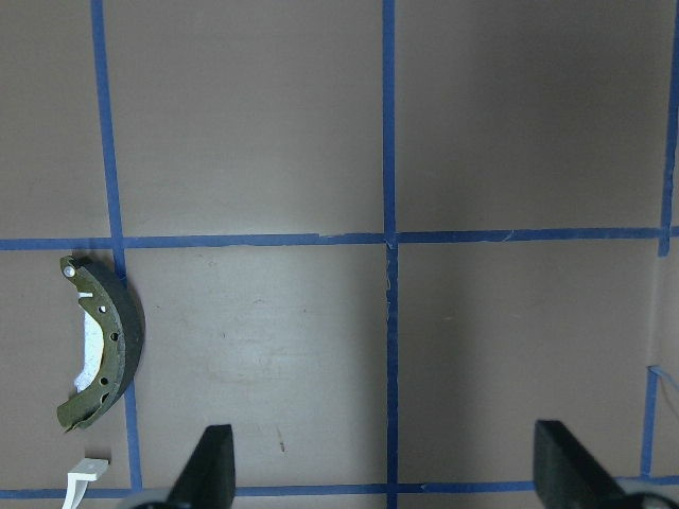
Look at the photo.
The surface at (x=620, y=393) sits 454 millimetres from the camera.
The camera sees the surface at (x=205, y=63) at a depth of 410 millimetres.
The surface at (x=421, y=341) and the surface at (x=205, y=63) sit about 305 millimetres from each other.
